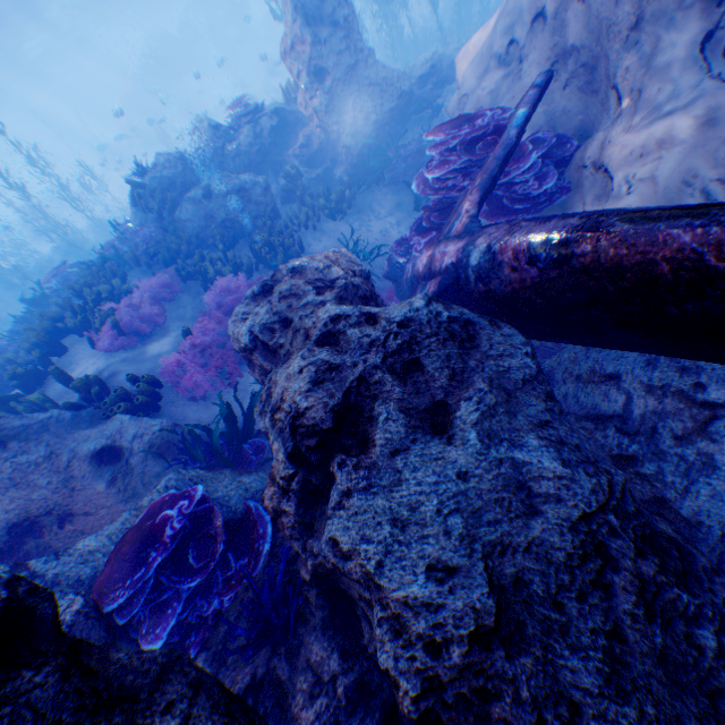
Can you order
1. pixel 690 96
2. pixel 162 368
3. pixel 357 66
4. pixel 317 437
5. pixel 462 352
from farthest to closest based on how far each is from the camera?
1. pixel 357 66
2. pixel 162 368
3. pixel 690 96
4. pixel 462 352
5. pixel 317 437

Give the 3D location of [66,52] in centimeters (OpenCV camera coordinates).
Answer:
(-3499, -3659, 4281)

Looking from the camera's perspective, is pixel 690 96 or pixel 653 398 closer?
pixel 653 398

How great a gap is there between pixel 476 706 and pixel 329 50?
12.1 metres

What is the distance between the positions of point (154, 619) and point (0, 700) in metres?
2.17

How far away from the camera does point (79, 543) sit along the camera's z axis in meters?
3.44

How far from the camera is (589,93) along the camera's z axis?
5512mm

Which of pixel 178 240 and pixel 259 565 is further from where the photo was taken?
pixel 178 240

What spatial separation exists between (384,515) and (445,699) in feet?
2.52

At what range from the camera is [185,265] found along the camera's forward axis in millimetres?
9547

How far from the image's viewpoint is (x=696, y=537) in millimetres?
2410

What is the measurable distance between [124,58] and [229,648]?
9950 cm

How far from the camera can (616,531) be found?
74.3 inches

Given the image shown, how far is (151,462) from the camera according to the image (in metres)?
5.44

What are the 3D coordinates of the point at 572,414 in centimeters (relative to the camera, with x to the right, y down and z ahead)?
(183, 45, 315)

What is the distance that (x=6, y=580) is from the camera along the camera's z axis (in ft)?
4.91

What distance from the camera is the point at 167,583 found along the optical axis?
3.02 meters

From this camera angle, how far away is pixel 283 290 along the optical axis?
12.8 ft

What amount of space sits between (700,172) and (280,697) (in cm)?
590

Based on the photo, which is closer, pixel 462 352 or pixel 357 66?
pixel 462 352

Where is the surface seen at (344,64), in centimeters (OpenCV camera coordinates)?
(-45, -769, 934)

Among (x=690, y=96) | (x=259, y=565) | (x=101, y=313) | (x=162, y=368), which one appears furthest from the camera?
(x=101, y=313)

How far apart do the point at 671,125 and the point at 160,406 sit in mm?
8016
